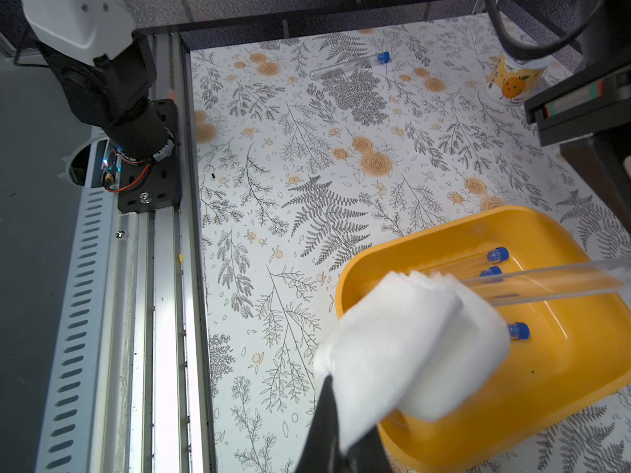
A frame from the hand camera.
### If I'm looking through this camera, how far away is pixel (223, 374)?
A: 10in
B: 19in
A

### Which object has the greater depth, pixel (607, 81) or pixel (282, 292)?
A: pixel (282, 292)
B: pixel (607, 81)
A

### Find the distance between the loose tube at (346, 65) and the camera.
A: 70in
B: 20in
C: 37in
B

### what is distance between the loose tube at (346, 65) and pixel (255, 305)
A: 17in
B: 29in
A

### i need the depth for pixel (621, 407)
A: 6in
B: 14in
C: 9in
C

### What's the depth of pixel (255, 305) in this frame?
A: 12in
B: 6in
A

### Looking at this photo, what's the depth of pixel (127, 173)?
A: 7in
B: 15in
B

